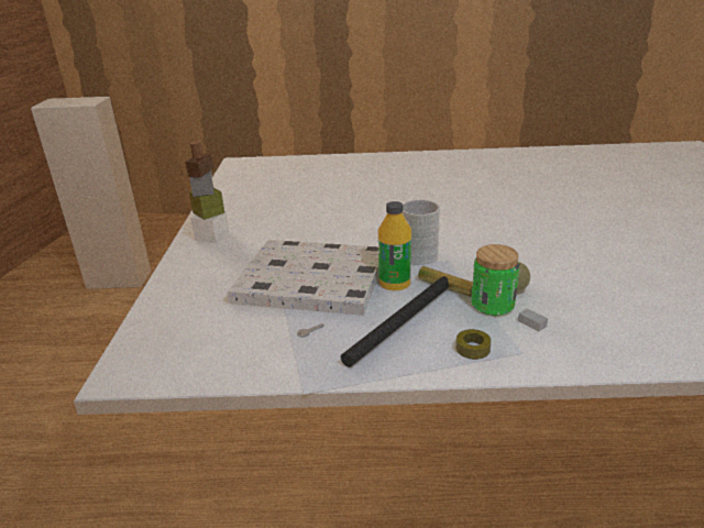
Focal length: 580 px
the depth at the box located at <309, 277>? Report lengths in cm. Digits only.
107.4

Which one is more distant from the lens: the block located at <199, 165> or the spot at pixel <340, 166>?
spot at pixel <340, 166>

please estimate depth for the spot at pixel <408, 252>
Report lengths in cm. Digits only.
104.3

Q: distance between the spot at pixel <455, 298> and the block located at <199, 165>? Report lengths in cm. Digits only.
59.3

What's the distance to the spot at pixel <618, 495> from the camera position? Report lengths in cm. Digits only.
172.8

